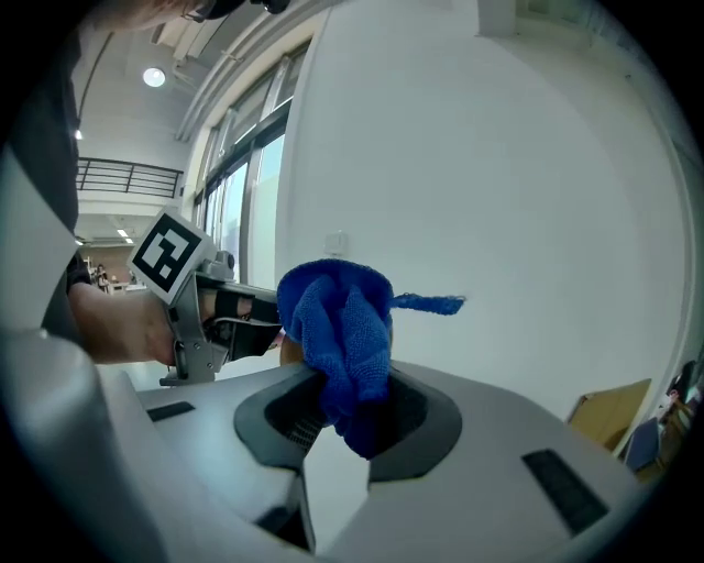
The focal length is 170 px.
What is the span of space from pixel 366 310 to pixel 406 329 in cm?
50.8

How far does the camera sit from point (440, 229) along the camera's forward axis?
472 mm

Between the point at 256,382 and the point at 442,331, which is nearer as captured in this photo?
the point at 256,382

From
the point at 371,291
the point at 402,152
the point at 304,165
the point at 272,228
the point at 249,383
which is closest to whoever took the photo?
the point at 249,383

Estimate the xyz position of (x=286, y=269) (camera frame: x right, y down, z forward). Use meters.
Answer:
(-0.317, -0.034, 0.766)

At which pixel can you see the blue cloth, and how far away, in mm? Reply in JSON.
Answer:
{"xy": [337, 329], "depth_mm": 94}

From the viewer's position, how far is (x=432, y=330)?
502 mm

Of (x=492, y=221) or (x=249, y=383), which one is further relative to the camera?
(x=492, y=221)

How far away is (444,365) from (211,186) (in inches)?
137.88

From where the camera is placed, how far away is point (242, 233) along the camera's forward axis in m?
1.472

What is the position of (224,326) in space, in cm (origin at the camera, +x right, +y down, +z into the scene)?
(-13.6, 5.2, 14.8)

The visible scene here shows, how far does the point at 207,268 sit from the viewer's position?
0.119 metres

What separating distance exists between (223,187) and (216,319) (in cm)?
262.1

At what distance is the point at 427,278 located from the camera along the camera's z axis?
50.3 centimetres

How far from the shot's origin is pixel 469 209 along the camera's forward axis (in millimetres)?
425

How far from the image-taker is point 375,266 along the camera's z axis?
585mm

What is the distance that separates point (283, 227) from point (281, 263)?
0.179m

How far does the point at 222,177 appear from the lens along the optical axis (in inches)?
69.68
